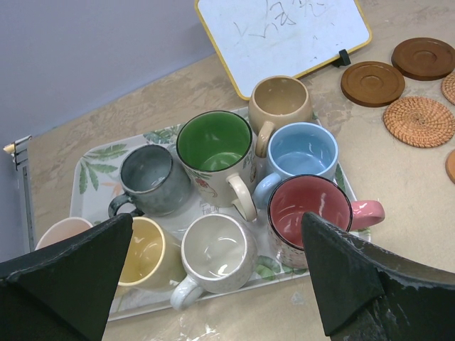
Quick one: fingertip distance to the blue mug at [302, 147]? Answer in a sentence.
Answer:
Measured at the fingertips, my distance to the blue mug at [302, 147] is 0.320 m.
whats the distance to the grey mug at [166, 192] from the gripper fingers
Answer in a sentence.
Answer:
The gap between the jaw tips and the grey mug at [166, 192] is about 0.245 m.
Horizontally speaking, is the leaf-patterned tray at [97, 185] right of the tool tip?
Answer:
nope
Robot, how far are your fingertips from the white cup at [218, 246]? Answer in a sentence.
Answer:
Right now, the white cup at [218, 246] is 0.266 m from the gripper tips.
What advance is still needed to bring the fingertips level with the leaf-patterned tray at [97, 185]? Answer in a sentence.
Answer:
Depth-wise, along the approach, the leaf-patterned tray at [97, 185] lies in front of the fingers by 0.239 m.
